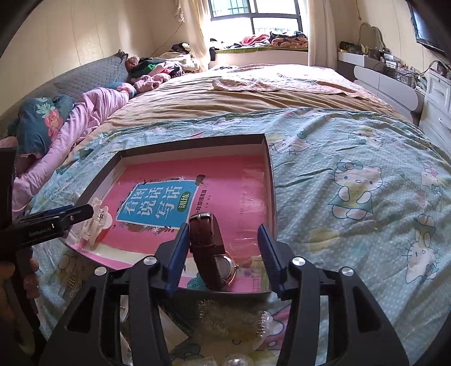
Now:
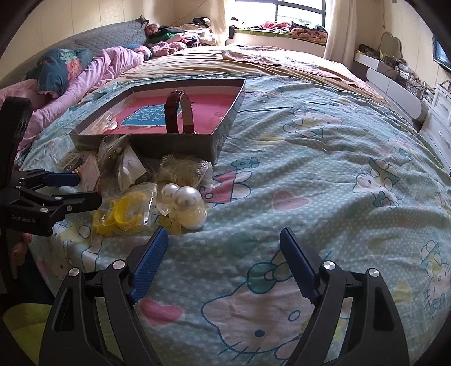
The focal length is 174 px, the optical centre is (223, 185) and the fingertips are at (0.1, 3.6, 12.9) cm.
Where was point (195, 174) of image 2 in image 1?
[256, 333]
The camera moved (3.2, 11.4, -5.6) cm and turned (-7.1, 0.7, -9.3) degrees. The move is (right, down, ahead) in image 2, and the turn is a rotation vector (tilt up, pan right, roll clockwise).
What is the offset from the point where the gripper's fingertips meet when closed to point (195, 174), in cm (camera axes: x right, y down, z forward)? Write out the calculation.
Same point in image 1: (256, 333)
Lens distortion: too large to triangulate
Depth by eye ≈ 16.4 cm
Right of the camera = (x - centre x) · depth / focal length = (195 - 223) · 16.4 / 174 = -2.6 cm
Down from the camera = (y - centre y) · depth / focal length = (174 - 185) · 16.4 / 174 = -1.0 cm
Offset = (right, down, depth) - fingertips = (-2.6, -1.0, 16.4) - (0.1, 3.6, 12.9) = (-2.7, -4.6, 3.5) cm
Between the fingers? no
